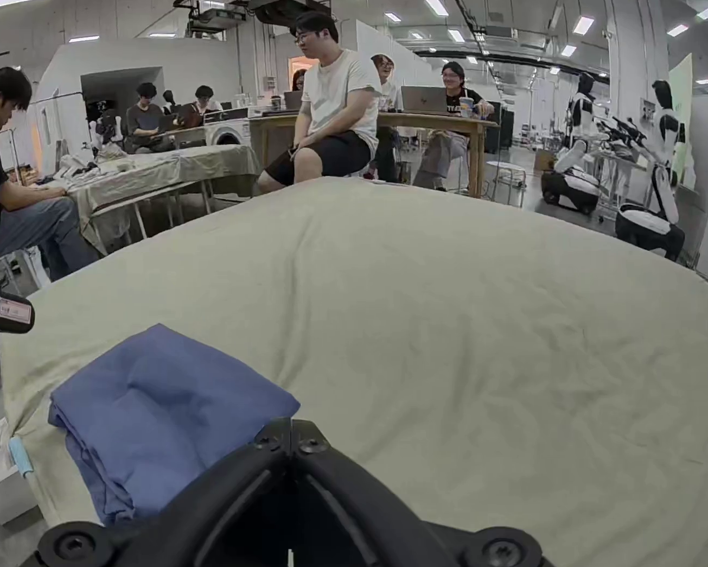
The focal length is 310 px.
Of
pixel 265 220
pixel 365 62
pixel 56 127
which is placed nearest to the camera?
pixel 265 220

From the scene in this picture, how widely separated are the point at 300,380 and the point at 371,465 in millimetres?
111

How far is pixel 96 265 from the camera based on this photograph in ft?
1.612

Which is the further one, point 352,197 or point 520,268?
point 352,197

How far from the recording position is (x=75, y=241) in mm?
947

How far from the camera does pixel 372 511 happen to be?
2.60 inches

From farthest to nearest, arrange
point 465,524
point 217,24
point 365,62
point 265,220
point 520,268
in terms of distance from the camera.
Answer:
point 217,24 → point 365,62 → point 265,220 → point 520,268 → point 465,524

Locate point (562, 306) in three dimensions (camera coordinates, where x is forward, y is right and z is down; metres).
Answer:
(0.432, 0.339, 0.034)

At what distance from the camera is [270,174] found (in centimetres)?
149.7

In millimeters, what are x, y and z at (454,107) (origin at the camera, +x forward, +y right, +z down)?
(1861, 734, -1186)

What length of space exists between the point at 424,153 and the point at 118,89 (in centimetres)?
684.6

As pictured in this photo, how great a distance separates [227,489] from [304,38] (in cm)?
169.9

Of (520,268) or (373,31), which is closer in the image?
(520,268)

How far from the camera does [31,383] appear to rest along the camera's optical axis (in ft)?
0.701

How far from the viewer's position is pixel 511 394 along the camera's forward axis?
0.285 meters

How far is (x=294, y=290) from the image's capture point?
43.9 cm

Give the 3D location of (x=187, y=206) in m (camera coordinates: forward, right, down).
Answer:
(2.116, -1.281, -0.618)

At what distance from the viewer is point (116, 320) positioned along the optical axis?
34.4 cm

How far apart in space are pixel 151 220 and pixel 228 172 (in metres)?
0.629

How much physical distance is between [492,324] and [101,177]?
1.551 meters

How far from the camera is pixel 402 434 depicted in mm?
245

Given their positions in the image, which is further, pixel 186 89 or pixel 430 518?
pixel 186 89

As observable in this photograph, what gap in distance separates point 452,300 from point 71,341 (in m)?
0.542
